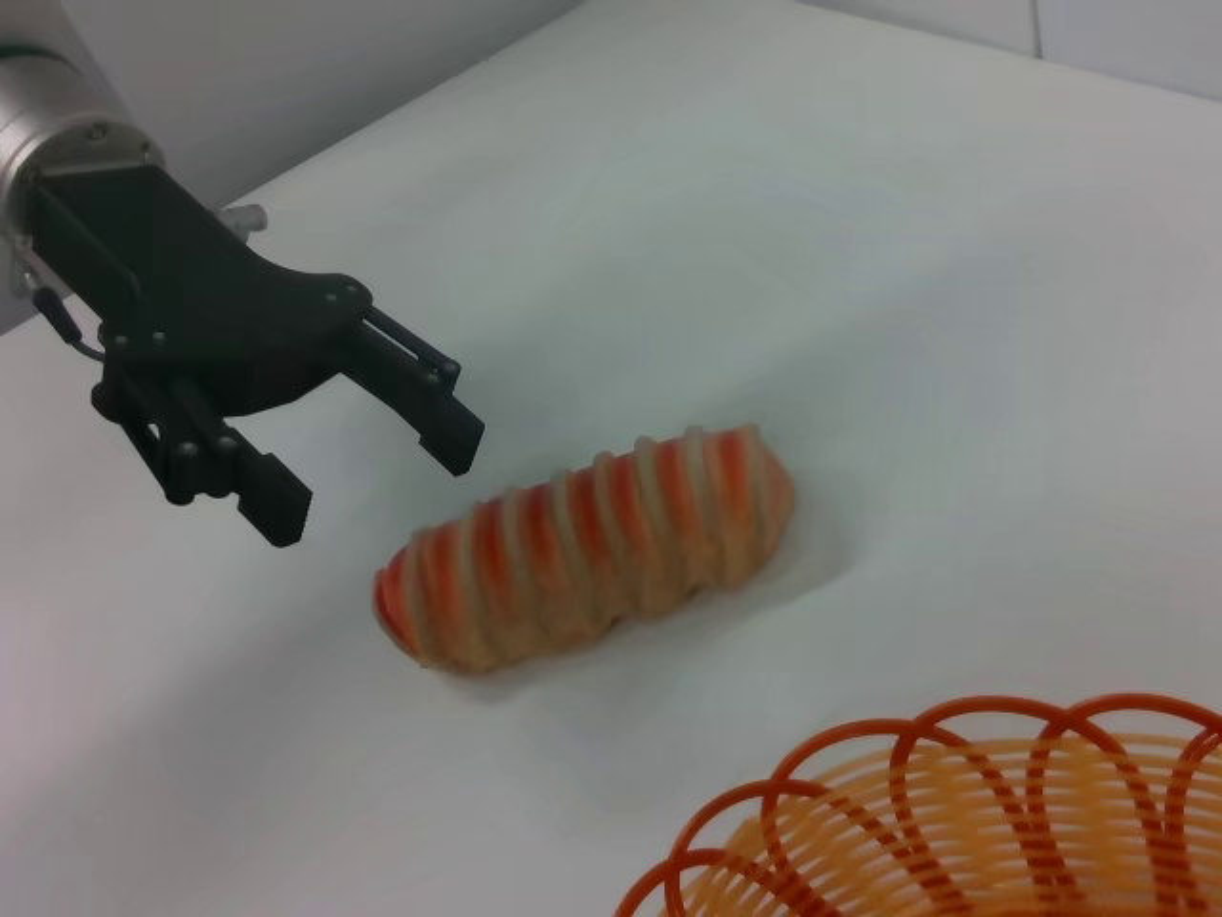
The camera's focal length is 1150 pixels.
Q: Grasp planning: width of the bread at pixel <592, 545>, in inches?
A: Around 2.1 in
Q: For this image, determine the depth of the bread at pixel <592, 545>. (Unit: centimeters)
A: Around 38.1 cm
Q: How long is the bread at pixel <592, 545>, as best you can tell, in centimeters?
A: Around 14.3 cm
